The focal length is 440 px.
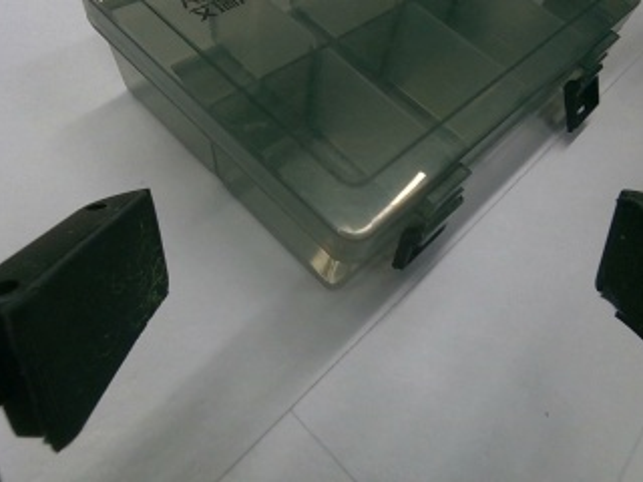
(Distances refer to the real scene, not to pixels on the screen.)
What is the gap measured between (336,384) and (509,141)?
141 mm

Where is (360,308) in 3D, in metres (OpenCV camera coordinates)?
(0.014, 0.024, 0.156)

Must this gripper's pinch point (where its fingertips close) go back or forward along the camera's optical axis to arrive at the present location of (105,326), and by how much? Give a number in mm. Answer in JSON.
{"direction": "back", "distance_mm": 35}

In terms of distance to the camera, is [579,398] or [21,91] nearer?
[579,398]

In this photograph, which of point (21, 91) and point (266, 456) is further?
point (21, 91)

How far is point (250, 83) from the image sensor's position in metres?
0.142

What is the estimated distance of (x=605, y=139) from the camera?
21.2 centimetres

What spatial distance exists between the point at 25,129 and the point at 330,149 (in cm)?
12.5

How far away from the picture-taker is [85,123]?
0.180m

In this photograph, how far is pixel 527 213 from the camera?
0.184 meters

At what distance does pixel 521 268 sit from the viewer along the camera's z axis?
17.1cm

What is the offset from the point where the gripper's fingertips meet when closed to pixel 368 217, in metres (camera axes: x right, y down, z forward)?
(0.001, -0.002, 0.015)

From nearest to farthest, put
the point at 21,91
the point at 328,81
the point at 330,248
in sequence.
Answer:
the point at 330,248 → the point at 328,81 → the point at 21,91

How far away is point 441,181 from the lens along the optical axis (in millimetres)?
133

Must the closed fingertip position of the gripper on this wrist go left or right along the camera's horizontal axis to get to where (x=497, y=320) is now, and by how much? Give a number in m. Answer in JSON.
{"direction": "right", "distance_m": 0.053}

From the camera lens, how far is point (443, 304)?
16.0 centimetres

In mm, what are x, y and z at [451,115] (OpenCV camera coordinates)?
(44, -42, 143)

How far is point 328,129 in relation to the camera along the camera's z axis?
0.136m

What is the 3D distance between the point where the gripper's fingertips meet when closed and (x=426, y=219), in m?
0.036

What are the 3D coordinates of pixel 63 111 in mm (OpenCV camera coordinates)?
(-103, -52, 181)

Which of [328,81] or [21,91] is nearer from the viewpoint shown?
[328,81]

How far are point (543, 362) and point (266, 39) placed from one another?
0.502ft

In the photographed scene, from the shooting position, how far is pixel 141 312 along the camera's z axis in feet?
0.268

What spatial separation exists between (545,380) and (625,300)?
0.084 metres

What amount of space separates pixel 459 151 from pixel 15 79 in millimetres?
180

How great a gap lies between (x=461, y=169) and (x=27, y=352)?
0.120 meters

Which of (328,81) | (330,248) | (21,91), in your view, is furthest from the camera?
(21,91)
